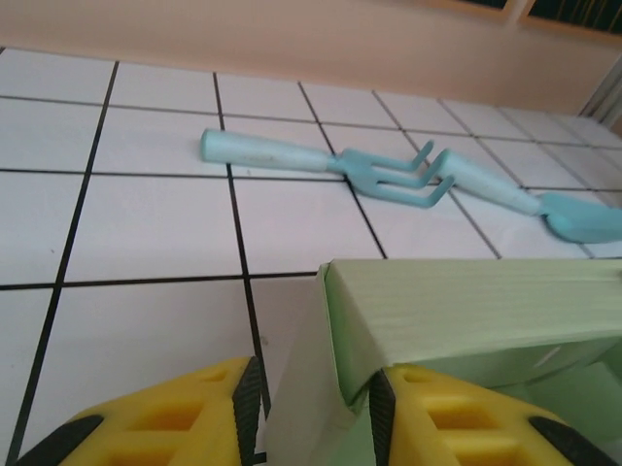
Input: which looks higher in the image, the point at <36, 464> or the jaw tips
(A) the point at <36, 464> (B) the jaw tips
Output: B
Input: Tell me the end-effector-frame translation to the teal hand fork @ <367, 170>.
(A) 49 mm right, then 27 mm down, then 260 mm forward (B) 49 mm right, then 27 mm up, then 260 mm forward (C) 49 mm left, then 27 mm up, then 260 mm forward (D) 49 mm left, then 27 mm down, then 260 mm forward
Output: A
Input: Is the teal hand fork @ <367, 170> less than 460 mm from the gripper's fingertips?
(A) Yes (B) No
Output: A
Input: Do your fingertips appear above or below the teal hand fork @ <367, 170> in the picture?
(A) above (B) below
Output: B
